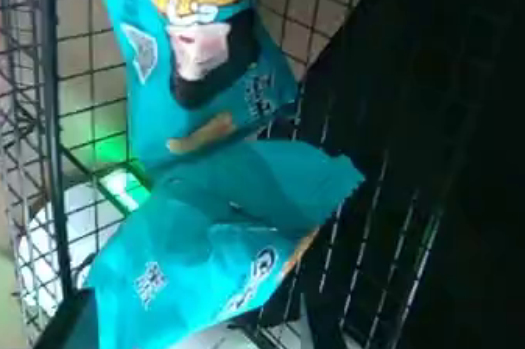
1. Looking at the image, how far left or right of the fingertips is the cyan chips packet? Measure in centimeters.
Right by 0.2 cm
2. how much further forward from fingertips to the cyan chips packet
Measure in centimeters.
About 0.8 cm
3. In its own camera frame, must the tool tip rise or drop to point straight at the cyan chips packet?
Up
